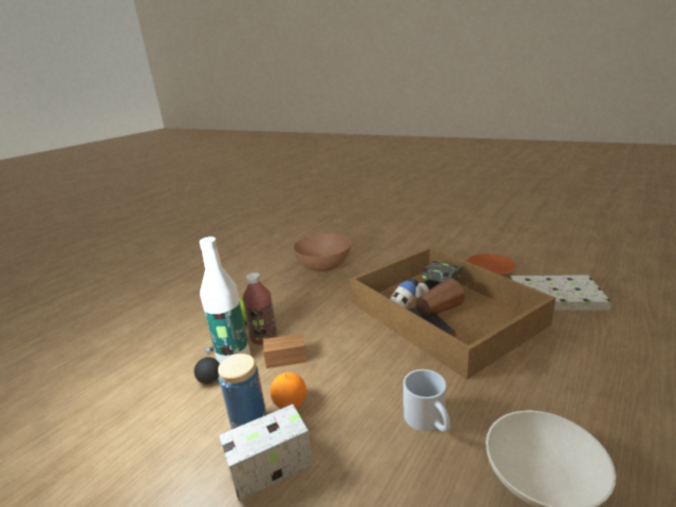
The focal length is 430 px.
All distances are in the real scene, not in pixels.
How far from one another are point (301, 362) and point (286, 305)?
259 millimetres

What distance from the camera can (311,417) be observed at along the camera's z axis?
0.81 metres

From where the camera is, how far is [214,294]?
875mm

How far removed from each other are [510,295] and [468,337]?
18.3cm

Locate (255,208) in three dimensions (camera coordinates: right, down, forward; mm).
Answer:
(-392, -212, 2012)

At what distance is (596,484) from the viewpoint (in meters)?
0.62

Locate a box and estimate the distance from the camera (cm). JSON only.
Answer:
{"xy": [442, 271], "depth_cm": 113.0}

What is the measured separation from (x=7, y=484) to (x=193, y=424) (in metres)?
0.31

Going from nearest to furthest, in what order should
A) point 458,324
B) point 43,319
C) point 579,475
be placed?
1. point 579,475
2. point 458,324
3. point 43,319

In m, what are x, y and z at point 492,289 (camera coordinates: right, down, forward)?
(0.407, 0.096, 1.119)

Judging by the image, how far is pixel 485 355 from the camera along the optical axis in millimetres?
878

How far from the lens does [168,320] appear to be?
1.16 m

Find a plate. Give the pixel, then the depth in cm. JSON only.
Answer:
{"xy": [493, 263], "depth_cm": 130.6}

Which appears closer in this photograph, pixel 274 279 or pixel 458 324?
pixel 458 324

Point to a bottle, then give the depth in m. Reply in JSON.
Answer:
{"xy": [406, 293], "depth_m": 1.064}

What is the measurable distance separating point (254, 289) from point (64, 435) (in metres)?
0.46

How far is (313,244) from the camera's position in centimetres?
144.8

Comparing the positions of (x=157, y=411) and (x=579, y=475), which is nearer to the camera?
(x=579, y=475)

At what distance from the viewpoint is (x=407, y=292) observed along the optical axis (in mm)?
1065

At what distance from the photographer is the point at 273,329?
103.1 centimetres
